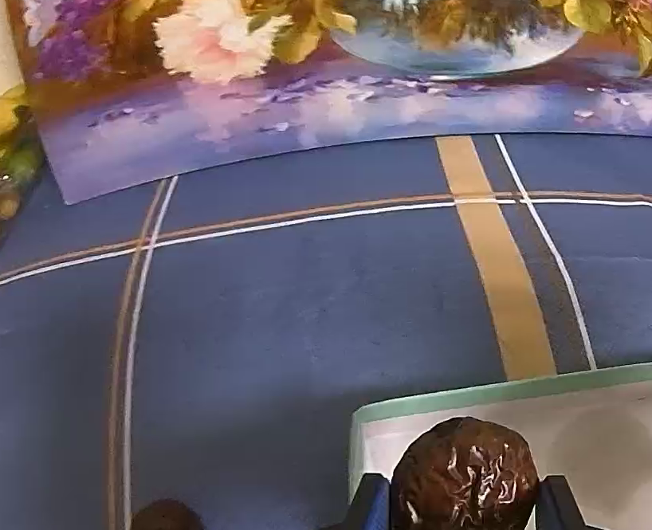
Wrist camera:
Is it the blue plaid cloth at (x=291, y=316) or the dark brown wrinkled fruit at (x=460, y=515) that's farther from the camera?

The blue plaid cloth

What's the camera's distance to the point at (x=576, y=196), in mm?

About 285 millimeters

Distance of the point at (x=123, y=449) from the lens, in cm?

About 22.1 centimeters

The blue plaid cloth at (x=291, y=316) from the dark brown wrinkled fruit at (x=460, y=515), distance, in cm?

About 16.5 centimeters

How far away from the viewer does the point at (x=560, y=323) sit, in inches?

About 8.8 inches

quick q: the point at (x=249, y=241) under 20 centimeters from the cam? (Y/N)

N

